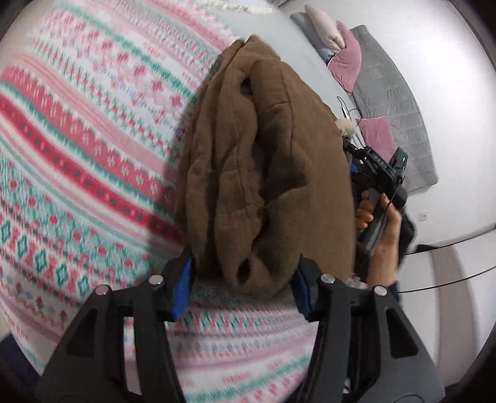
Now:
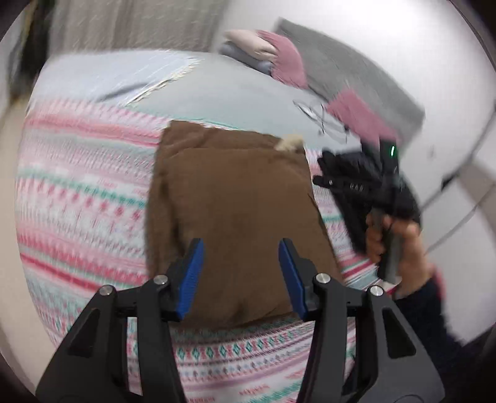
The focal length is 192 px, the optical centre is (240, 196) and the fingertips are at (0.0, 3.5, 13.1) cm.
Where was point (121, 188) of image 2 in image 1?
[169, 63]
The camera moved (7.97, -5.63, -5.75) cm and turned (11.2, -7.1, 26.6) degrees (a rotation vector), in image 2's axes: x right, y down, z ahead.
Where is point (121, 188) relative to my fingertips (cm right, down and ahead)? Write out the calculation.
Same point in image 1: (169, 63)
Lens distortion: significant, but it mostly cancels in the depth
With the camera's turn undone = (169, 63) rotated by (-11.2, 7.1, -26.6) degrees = (162, 149)
Disparity in x = 162 - 121 = 41 px
Pixels from centre = 162 - 240 = -78 px
Depth = (focal length * move right - pixels from centre * move ahead) / disparity = (192 * 7.97 - (-78) * (-5.75)) / 41 = (1530.24 - 448.5) / 41 = 1081.74 / 41 = 26.4 cm
Right of the camera ≈ -19.1 cm
Down from the camera ≈ -1.3 cm
From the fingertips = (right, down, depth) - fingertips = (-19.1, -1.3, 26.4) - (0.0, 3.5, 13.1) = (-19.1, -4.8, 13.3) cm
Would closing now pinch that exact spot? no
